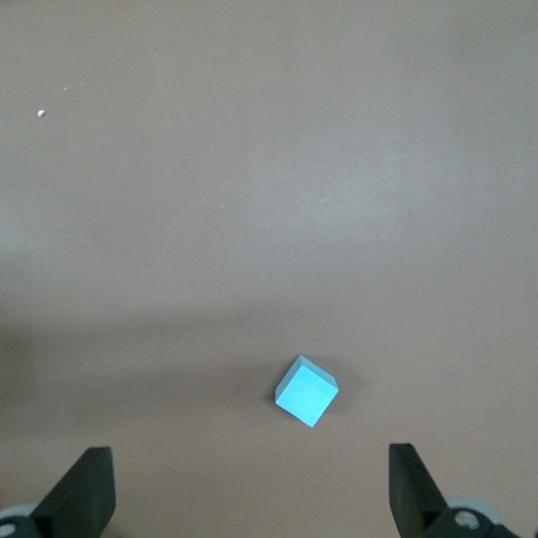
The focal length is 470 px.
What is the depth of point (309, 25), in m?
0.62
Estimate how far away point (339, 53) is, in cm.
62.3
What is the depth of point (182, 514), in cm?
66.8
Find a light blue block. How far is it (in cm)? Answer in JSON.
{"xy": [306, 390], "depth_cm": 59.8}
